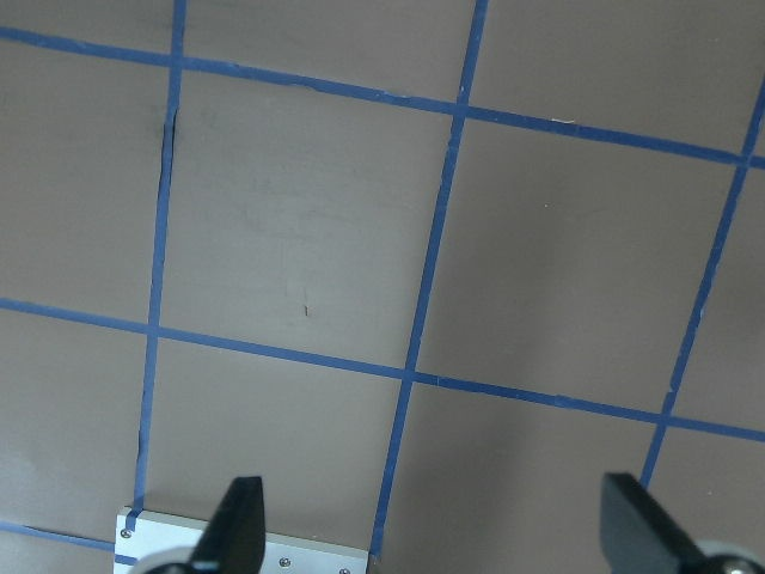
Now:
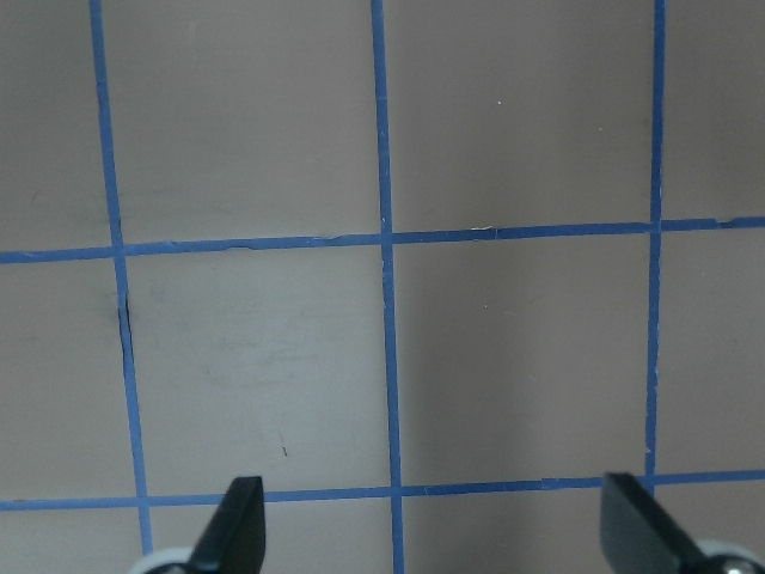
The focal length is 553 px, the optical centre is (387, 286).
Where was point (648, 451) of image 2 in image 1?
[670, 391]
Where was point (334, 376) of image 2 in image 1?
[372, 244]
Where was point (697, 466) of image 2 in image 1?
[714, 417]
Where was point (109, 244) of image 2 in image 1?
[167, 52]
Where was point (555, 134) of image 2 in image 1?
[667, 35]
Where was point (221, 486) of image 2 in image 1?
[235, 332]
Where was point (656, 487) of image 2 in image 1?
[669, 428]
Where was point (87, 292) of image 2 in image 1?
[136, 99]
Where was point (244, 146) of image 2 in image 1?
out of view
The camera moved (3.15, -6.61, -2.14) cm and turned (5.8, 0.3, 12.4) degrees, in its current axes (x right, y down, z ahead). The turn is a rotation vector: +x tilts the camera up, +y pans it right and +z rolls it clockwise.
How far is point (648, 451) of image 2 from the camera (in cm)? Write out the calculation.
In image 1: (670, 391)
Lens distortion: small
Without the rotation = (670, 391) rotated by (-5.8, -0.3, -12.4) degrees = (694, 385)
Disparity in y = 385 - 451 = -66 px
Pixels from centre = 385 - 286 = 99 px
Depth = (focal length * move down - pixels from centre * move ahead) / disparity = (553 * (-6.61) - 99 * (-2.14)) / (-66) = (-3655.33 - (-211.86)) / (-66) = -3443.47 / (-66) = 52.2 cm
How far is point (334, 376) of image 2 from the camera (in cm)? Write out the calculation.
In image 1: (372, 244)
Lens distortion: small
Without the rotation = (372, 244) rotated by (-5.8, -0.3, -12.4) degrees = (367, 304)
Disparity in y = 304 - 376 = -72 px
Pixels from centre = 304 - 286 = 18 px
Depth = (focal length * move down - pixels from centre * move ahead) / disparity = (553 * (-6.61) - 18 * (-2.14)) / (-72) = (-3655.33 - (-38.52)) / (-72) = -3616.81 / (-72) = 50.2 cm
